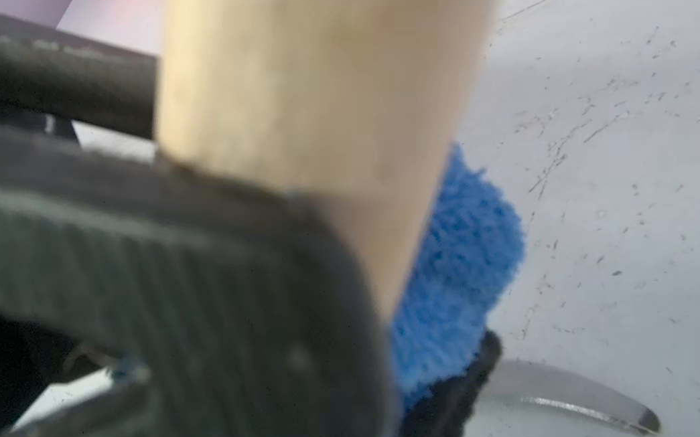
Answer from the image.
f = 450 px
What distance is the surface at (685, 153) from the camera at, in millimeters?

249

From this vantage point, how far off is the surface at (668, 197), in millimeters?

243

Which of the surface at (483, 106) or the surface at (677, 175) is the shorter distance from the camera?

surface at (677, 175)

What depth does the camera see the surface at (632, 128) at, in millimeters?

261

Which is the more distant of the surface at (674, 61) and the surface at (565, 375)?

surface at (674, 61)

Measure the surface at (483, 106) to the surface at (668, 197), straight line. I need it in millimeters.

94

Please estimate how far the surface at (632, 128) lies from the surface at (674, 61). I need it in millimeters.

40

